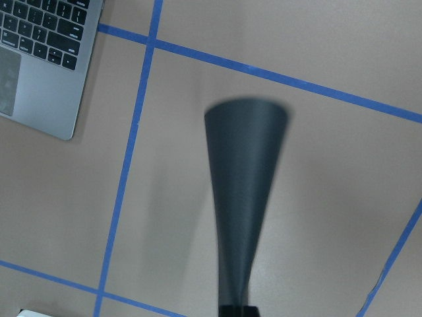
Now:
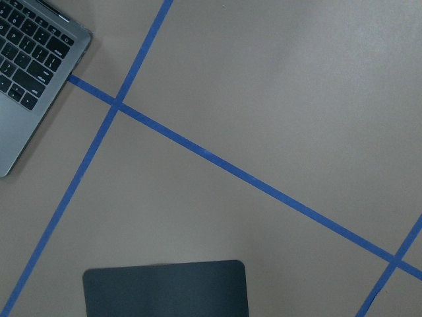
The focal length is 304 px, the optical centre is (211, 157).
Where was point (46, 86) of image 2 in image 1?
[80, 41]
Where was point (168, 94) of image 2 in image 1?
[199, 17]
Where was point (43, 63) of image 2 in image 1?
[70, 19]
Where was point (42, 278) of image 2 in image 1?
[130, 218]
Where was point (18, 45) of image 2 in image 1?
[40, 8]
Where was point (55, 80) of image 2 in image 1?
[87, 34]
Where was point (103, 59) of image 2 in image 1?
out of view
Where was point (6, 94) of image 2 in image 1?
[46, 60]
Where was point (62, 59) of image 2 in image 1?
[87, 10]
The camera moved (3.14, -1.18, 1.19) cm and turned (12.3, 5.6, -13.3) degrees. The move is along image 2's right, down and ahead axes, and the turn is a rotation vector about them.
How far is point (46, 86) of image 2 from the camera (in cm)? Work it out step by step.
In image 1: (80, 41)
Lens distortion: small
With the camera's turn undone = (80, 41) rotated by (-12.3, -5.6, 13.3) degrees = (76, 78)
Disparity in x = 76 - 46 = 30 px
Pixels from centre = 76 - 211 = -135 px
Depth = (focal length * move right - pixels from centre * move ahead) / disparity = (304 * 3.14 - (-135) * 1.19) / 30 = (954.56 - (-160.65)) / 30 = 1115.21 / 30 = 37.2 cm
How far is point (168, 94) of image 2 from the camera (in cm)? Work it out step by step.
In image 1: (199, 17)
Lens distortion: small
With the camera's turn undone = (199, 17) rotated by (-12.3, -5.6, 13.3) degrees = (194, 87)
Disparity in x = 194 - 168 = 26 px
Pixels from centre = 194 - 211 = -17 px
Depth = (focal length * move right - pixels from centre * move ahead) / disparity = (304 * 3.14 - (-17) * 1.19) / 26 = (954.56 - (-20.23)) / 26 = 974.79 / 26 = 37.5 cm
